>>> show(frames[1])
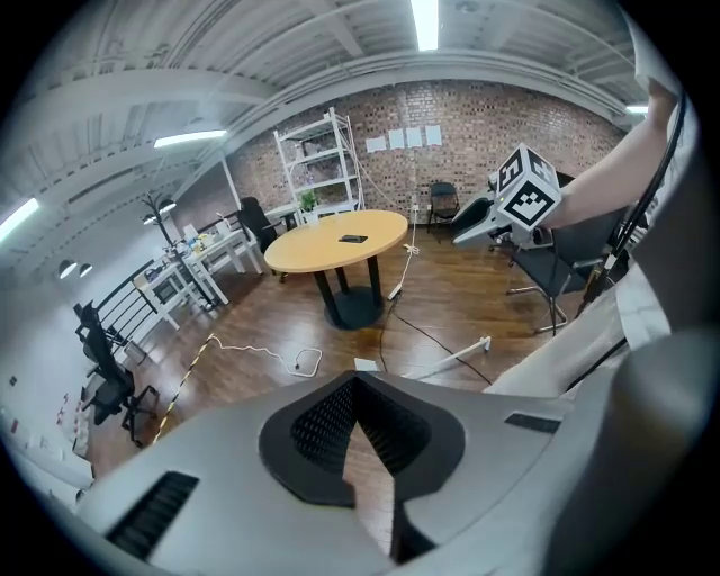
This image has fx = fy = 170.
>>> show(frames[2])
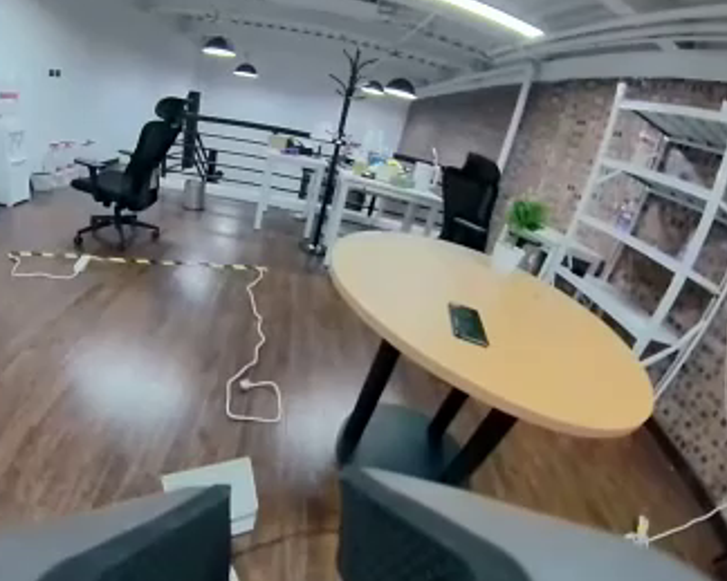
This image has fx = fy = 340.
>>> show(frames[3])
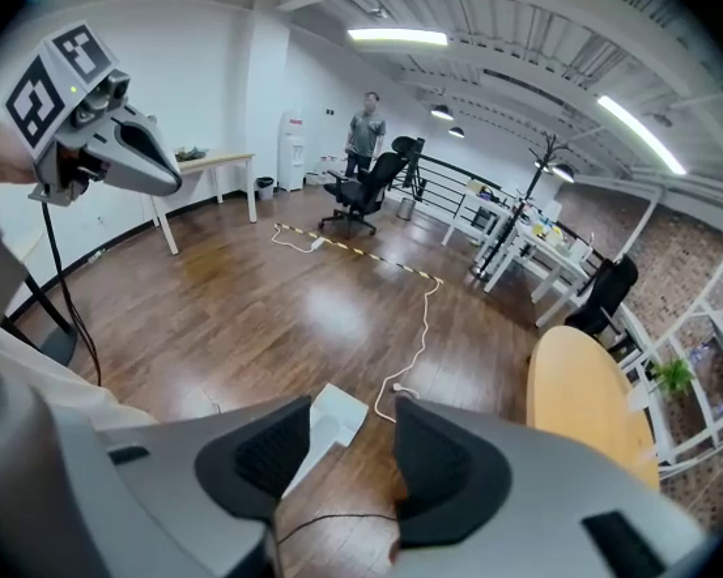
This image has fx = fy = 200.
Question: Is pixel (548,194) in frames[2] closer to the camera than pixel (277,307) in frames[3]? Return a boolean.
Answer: False

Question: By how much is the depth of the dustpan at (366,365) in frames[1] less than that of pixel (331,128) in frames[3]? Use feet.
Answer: 7.2 feet.

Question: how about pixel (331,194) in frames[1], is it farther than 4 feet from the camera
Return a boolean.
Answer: True

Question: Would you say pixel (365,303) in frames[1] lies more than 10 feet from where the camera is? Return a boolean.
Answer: False

